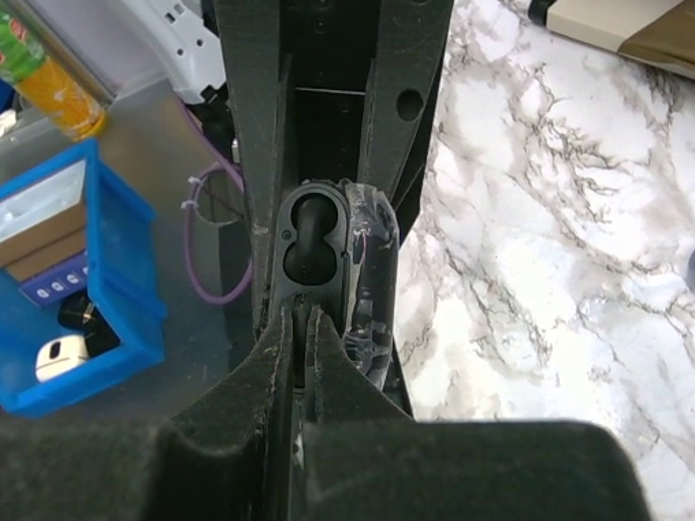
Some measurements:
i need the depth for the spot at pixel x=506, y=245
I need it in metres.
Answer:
About 0.472 metres
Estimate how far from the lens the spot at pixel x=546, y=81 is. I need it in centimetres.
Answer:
About 54.2 centimetres
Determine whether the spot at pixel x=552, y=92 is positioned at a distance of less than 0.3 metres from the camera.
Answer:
Nope
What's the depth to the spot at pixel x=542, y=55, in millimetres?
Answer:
About 559 millimetres
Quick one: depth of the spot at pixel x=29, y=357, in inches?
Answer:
About 20.6 inches
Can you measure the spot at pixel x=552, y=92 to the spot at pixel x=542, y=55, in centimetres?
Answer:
About 5.3 centimetres
